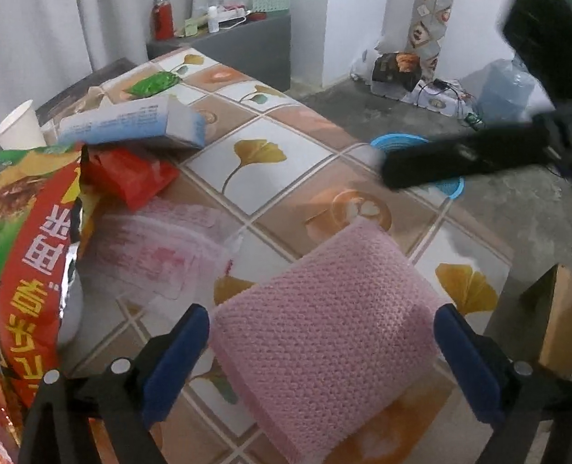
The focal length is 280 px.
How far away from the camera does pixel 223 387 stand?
0.402ft

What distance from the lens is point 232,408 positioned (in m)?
0.116

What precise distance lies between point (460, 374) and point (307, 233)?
0.124 meters

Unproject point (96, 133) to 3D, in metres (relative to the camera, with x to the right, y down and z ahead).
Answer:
(-0.153, -0.076, 0.176)

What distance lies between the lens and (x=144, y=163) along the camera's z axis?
18.6 centimetres

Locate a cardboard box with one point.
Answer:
[562,318]

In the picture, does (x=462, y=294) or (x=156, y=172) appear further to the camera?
(x=156, y=172)

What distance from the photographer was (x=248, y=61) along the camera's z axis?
100.7 cm

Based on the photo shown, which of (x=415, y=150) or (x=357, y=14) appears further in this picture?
(x=357, y=14)

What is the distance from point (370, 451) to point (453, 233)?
0.485ft

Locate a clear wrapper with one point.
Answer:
(162,249)

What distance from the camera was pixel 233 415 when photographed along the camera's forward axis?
11.4 cm

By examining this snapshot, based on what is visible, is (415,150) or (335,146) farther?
(335,146)

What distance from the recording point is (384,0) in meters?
1.169

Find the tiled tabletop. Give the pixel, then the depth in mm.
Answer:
[254, 152], 232 mm

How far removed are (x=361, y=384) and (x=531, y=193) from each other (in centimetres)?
128.9

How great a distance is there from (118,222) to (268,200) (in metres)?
0.107

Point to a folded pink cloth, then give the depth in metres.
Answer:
(327,336), 0.110 metres

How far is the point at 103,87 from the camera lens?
1.216ft

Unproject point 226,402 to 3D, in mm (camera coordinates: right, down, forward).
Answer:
(-31, 83, 118)

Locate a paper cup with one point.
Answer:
[19,129]

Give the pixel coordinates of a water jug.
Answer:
[502, 88]

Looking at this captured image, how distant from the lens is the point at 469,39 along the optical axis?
1.007 meters
